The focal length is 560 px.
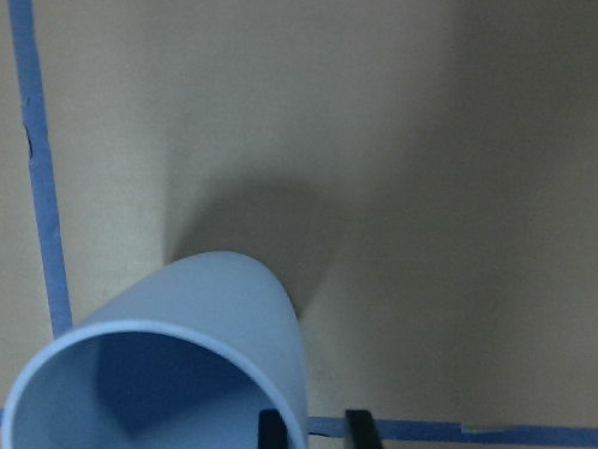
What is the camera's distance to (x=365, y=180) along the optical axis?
0.24m

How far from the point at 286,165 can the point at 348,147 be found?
2.7 cm

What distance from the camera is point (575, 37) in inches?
8.51

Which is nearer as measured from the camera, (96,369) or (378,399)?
(96,369)

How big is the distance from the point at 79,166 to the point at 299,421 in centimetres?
15.7

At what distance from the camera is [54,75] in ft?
0.76

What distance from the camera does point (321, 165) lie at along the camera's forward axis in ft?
0.77

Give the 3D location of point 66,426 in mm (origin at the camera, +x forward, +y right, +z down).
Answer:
(177, -75, 66)

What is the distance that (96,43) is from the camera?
8.96 inches

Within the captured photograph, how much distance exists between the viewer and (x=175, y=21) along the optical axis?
223 millimetres

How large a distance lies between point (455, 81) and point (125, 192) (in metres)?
0.14

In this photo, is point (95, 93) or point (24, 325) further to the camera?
point (24, 325)

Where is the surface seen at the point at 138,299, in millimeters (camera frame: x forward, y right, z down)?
(170, -49, 23)

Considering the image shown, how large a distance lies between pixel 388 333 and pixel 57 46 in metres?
0.19

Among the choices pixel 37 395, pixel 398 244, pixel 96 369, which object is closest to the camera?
pixel 37 395

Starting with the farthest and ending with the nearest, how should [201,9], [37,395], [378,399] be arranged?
1. [378,399]
2. [201,9]
3. [37,395]

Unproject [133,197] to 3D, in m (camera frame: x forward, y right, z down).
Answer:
(0.245, -0.073, -0.012)

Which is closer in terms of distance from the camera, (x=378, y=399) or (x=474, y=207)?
(x=474, y=207)

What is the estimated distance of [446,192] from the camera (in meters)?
0.24

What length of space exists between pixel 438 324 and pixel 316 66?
12.4 cm

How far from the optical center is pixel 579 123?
225 mm

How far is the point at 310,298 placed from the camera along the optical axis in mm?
253

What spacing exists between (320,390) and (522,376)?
9.3cm
